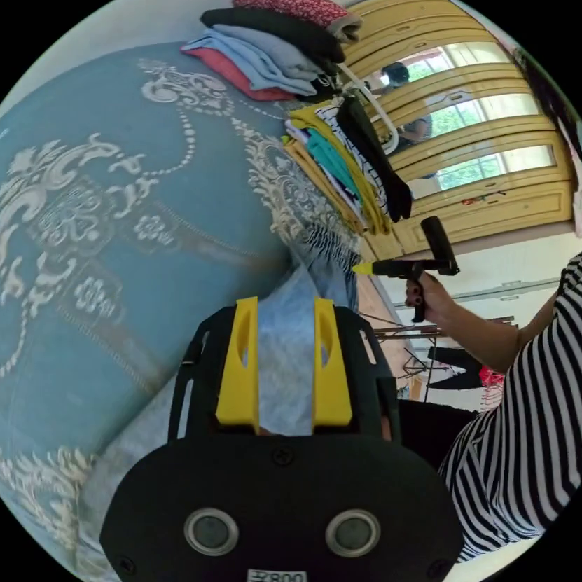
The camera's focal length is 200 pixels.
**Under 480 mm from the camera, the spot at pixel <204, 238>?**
yep

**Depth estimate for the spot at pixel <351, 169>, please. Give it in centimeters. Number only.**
46.4

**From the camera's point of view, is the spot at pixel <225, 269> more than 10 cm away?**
yep

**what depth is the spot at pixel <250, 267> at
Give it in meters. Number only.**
0.345

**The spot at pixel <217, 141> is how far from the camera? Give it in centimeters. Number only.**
33.9

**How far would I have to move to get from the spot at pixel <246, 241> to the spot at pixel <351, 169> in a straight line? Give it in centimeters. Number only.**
35.9

